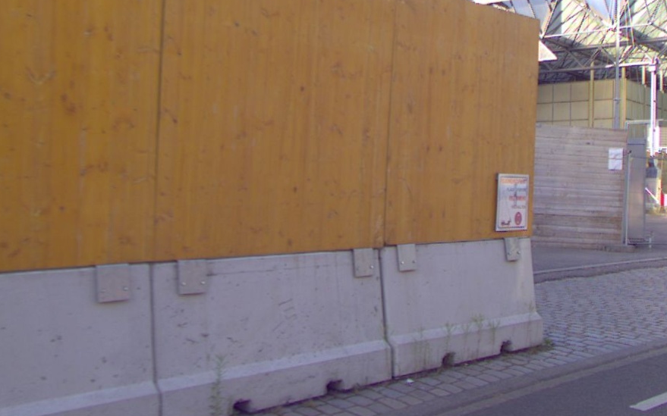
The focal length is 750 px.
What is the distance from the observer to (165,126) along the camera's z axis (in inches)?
181

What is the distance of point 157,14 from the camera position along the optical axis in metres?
4.45

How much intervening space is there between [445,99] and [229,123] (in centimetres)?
216

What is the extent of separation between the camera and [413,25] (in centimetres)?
594

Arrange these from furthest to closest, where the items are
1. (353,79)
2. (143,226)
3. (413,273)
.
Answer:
1. (413,273)
2. (353,79)
3. (143,226)

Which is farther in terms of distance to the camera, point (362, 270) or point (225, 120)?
point (362, 270)

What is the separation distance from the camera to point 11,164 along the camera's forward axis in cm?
401

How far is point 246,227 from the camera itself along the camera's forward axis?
505 cm

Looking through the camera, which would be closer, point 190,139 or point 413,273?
point 190,139

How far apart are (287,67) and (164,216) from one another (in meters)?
1.34

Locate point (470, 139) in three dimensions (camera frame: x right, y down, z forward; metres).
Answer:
(1.19, -0.58, 6.54)

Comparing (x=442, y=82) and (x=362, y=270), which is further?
(x=442, y=82)

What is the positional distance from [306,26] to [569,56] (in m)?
37.8

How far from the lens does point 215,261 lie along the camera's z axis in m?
4.90

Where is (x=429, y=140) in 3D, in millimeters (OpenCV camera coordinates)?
(786, -537, 6213)

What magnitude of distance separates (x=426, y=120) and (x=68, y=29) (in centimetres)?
303

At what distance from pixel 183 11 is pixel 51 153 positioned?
1149 millimetres

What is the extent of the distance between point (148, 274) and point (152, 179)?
55 cm

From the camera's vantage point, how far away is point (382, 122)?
583 cm

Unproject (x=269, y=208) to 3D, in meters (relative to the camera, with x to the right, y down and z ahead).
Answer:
(-0.44, 0.00, 5.19)

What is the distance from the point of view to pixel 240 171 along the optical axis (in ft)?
16.4

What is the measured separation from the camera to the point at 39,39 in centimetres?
404

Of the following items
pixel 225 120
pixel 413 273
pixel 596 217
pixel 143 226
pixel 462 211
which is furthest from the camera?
pixel 596 217
